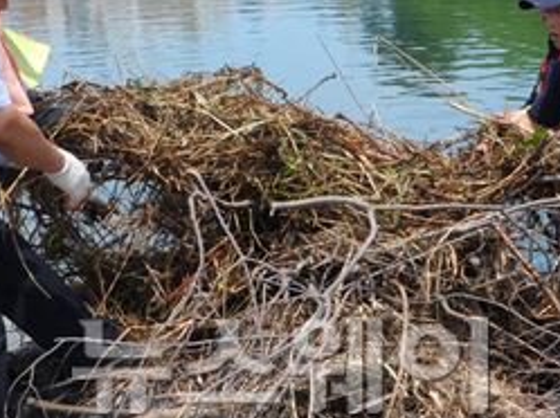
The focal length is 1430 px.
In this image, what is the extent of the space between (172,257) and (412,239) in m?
0.93

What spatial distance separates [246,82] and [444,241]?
3.53 ft

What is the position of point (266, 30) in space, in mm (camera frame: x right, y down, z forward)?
(-217, -2877, 22968)

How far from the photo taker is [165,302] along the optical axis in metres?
5.00

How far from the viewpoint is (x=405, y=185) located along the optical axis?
4893 millimetres

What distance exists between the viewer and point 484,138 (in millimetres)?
5182

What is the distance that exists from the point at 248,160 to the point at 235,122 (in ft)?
0.55

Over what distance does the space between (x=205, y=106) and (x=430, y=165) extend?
2.69 feet

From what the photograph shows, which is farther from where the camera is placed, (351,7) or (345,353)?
(351,7)

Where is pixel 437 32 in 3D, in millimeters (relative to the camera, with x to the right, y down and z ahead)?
(2401, -2691, 21759)

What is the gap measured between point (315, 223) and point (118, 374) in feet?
2.72

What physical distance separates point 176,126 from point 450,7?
67.8 ft

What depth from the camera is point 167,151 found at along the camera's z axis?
4863mm

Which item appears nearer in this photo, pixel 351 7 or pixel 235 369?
pixel 235 369

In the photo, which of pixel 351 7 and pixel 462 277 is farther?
pixel 351 7

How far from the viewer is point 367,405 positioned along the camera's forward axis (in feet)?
14.4

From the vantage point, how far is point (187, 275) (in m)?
5.04

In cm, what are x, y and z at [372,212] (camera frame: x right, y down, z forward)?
(29, 1, 458)

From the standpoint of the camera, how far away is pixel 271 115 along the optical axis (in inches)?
195

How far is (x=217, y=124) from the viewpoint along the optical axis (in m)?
4.95

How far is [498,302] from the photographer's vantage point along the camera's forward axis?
4731 mm
